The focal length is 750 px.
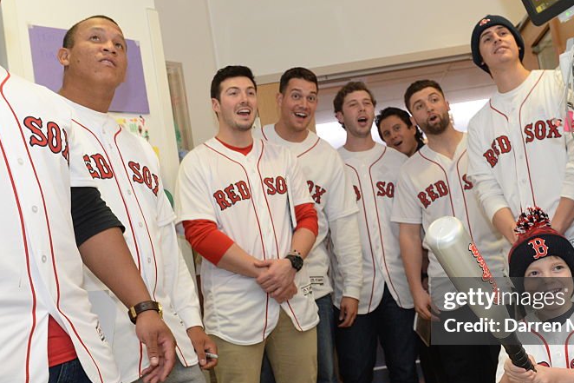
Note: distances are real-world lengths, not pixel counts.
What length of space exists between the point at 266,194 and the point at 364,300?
0.77m

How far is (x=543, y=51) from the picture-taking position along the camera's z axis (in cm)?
470

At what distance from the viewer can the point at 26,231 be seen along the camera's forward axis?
59.1 inches

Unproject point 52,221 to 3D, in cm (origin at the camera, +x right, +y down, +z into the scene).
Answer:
(-47, 6, 157)

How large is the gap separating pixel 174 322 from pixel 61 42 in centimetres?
143

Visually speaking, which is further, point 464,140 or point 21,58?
point 464,140

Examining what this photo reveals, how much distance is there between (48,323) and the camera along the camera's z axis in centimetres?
148

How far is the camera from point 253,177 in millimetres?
3043

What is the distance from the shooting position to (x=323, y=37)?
512 cm

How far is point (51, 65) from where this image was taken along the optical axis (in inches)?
120

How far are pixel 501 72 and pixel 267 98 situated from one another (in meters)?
2.45

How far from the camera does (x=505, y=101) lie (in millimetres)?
2957

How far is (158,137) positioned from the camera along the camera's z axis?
11.1 ft

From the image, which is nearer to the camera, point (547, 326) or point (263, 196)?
point (547, 326)

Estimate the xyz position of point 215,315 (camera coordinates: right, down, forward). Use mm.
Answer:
(-270, 471, 2882)

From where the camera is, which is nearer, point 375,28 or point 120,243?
point 120,243

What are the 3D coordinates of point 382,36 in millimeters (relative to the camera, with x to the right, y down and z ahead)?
(651, -1052, 5113)

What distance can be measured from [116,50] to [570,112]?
60.0 inches

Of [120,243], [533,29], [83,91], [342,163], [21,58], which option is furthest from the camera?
[533,29]

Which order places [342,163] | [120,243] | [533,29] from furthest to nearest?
1. [533,29]
2. [342,163]
3. [120,243]

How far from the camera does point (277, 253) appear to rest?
9.73 ft

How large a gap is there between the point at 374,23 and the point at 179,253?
3.15 meters

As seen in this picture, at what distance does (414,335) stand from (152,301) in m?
1.97
